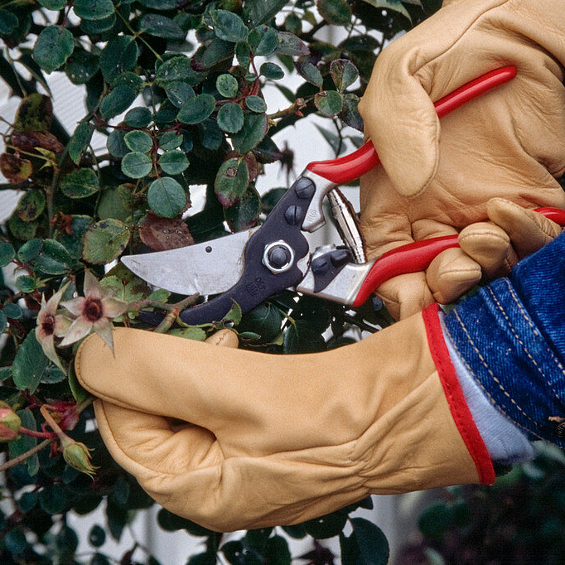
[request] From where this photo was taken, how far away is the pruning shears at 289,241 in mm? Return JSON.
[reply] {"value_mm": 520}
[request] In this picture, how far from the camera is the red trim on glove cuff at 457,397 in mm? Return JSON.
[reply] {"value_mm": 484}
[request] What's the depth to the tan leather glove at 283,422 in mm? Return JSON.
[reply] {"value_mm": 482}
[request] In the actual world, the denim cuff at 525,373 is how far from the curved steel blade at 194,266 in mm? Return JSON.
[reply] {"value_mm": 175}
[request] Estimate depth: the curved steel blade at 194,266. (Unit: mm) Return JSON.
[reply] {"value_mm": 516}
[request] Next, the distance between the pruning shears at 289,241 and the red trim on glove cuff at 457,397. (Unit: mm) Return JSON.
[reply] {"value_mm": 117}
